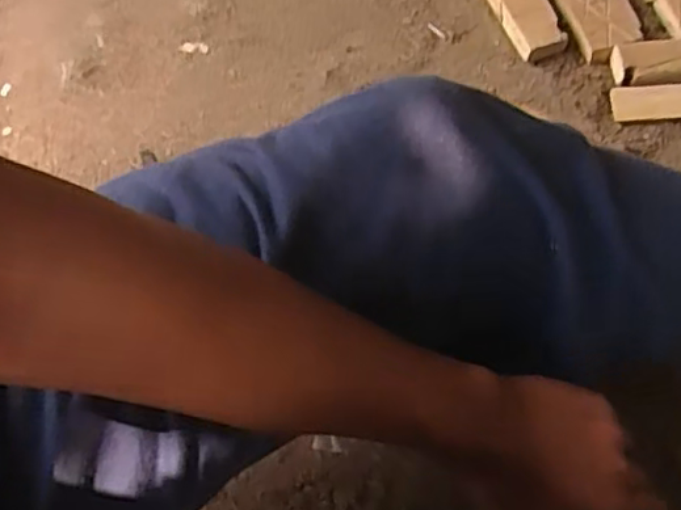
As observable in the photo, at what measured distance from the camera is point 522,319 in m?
0.442

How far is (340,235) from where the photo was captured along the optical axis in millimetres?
377

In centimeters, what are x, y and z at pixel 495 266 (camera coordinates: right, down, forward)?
(8.0, 0.6, 40.5)

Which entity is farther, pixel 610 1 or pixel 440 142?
pixel 610 1

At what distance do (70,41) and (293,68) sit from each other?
0.214 m

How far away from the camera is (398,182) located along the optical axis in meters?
0.368

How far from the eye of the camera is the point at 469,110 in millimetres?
390

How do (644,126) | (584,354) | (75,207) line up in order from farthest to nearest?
(644,126)
(584,354)
(75,207)

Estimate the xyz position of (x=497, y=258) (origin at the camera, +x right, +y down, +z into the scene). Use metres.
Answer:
(0.080, 0.002, 0.400)

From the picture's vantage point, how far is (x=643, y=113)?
67.6 centimetres

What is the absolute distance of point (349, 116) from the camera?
1.252ft

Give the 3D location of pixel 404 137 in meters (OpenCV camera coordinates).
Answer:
(0.030, -0.056, 0.370)

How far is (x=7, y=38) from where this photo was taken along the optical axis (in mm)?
775

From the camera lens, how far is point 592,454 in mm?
407

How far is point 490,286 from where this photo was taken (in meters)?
0.419

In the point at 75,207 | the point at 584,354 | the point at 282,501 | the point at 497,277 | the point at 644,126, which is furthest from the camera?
the point at 644,126

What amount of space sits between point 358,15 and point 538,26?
0.550 feet

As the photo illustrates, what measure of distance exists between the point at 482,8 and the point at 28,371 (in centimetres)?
58.9

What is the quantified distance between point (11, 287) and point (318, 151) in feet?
0.554

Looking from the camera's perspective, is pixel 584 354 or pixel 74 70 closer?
pixel 584 354

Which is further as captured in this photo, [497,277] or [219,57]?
[219,57]

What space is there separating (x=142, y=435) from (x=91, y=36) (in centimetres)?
50.1

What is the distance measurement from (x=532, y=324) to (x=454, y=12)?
39.2 cm
